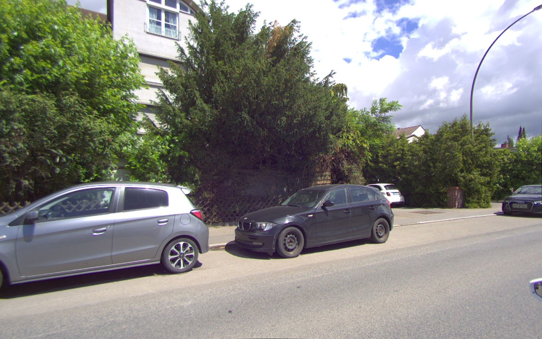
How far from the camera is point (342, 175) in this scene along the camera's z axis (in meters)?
12.3

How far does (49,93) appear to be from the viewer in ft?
23.3

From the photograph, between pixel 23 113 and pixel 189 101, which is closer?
pixel 23 113

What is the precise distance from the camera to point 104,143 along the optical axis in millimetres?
7127

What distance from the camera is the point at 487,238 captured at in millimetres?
7162

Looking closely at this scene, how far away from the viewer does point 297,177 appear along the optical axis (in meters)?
10.4

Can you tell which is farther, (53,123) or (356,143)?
(356,143)

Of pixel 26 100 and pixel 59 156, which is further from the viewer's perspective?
pixel 26 100

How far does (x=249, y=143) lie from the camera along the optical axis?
31.3 ft

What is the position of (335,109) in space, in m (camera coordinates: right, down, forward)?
(2.11, -2.01, 9.33)

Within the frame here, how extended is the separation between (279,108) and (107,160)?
4.93 m

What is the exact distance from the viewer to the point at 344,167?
36.6 feet

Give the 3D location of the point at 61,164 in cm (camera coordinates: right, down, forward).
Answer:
(-510, -16, 672)

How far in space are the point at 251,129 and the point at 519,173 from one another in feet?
74.4

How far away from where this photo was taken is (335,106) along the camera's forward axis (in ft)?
31.6

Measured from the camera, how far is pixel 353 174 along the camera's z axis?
37.8 feet

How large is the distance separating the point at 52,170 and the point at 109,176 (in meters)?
1.81

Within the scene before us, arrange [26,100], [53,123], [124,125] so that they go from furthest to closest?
[124,125] > [26,100] > [53,123]

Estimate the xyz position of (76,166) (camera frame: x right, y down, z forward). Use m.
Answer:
(-5.58, -0.15, 7.89)

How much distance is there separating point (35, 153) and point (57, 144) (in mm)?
476

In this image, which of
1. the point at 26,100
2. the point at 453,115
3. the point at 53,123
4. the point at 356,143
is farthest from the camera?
the point at 453,115

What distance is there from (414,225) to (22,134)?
1144cm

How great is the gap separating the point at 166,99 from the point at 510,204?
50.9 ft
